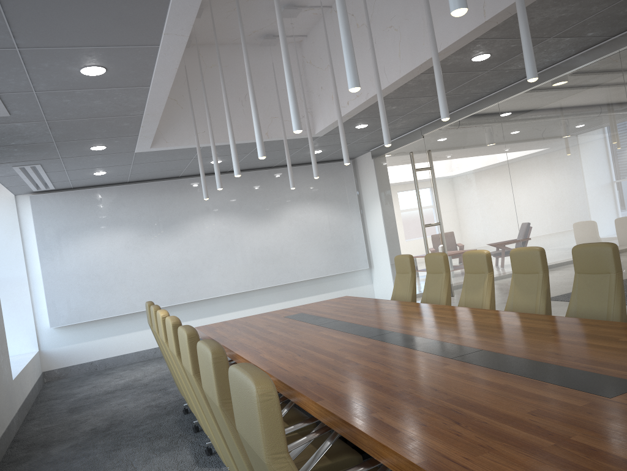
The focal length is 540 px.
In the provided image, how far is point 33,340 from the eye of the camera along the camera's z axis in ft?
32.7

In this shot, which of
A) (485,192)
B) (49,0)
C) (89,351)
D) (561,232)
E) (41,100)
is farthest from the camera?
(89,351)

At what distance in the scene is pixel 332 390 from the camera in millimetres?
3295

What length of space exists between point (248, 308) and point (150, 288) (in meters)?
2.08

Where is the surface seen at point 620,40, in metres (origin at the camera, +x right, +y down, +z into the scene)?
(3.38, -2.15, 5.97)

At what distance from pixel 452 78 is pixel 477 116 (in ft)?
6.12

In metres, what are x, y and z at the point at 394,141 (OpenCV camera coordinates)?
(1.59, -1.84, 10.67)

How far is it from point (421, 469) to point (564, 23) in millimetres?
4826

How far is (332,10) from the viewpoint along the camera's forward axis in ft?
24.9

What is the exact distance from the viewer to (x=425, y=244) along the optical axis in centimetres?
988

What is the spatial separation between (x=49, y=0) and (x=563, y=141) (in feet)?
19.7

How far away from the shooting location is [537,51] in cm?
611

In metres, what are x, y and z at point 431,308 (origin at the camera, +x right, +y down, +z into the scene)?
(1.25, 0.77, 5.74)

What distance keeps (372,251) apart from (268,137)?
4735 mm

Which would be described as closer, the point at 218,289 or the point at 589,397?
the point at 589,397

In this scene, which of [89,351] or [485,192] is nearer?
[485,192]

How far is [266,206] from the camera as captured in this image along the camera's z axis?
1155 cm

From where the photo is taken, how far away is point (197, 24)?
7.47 metres

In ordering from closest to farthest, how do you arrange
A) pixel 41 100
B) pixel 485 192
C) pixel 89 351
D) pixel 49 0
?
pixel 49 0 < pixel 41 100 < pixel 485 192 < pixel 89 351

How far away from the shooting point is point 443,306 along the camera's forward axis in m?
5.73

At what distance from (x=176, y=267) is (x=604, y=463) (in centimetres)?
969

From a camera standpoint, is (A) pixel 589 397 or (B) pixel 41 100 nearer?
(A) pixel 589 397

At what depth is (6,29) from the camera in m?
3.57
